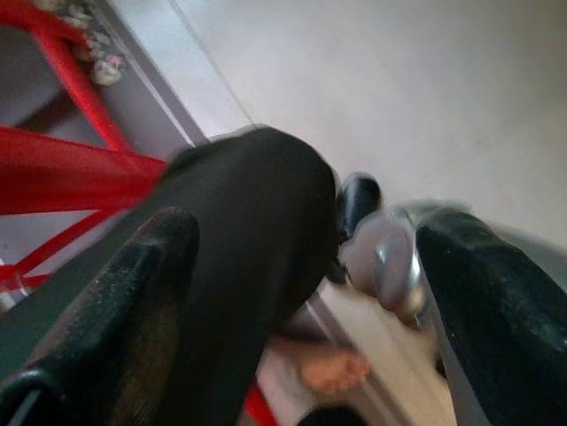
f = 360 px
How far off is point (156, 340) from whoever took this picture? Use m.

0.069m

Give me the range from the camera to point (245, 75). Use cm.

65.2cm

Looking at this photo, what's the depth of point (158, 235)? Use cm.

8.1cm

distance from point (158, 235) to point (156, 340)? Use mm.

23mm

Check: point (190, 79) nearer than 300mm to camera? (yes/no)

No

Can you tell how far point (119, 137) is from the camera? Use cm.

60.5cm

